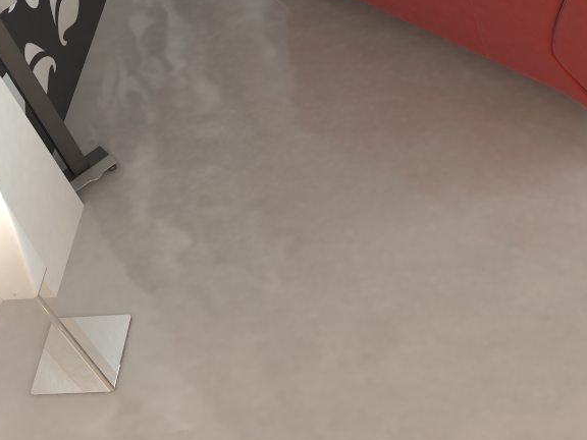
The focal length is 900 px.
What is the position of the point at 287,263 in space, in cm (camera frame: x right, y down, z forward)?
(-2, 14, 300)

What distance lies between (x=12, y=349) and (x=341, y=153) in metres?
1.30

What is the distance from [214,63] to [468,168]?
3.99 ft

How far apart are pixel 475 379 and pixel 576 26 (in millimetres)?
1070

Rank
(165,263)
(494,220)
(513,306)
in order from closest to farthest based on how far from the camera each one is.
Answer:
(513,306)
(494,220)
(165,263)

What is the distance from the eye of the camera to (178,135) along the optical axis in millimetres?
3499

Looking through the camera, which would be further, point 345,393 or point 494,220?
point 494,220

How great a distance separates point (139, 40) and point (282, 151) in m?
1.01

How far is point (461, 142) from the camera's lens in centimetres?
315

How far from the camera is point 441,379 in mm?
2604

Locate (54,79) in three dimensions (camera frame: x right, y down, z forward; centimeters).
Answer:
(-94, -55, 365)

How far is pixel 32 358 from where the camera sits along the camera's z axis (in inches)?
118

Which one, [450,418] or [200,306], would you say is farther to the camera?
[200,306]

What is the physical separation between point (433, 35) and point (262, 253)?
1.17 m

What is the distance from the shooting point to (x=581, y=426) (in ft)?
7.93

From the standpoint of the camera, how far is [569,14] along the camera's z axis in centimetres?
258

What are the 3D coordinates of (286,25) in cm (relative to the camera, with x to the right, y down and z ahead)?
(-3, -81, 377)

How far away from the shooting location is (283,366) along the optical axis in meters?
2.76

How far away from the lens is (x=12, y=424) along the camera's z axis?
2856 millimetres

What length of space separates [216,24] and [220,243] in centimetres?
119

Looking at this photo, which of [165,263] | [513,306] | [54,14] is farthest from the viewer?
[54,14]

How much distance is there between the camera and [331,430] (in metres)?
2.59

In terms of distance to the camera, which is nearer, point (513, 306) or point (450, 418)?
point (450, 418)
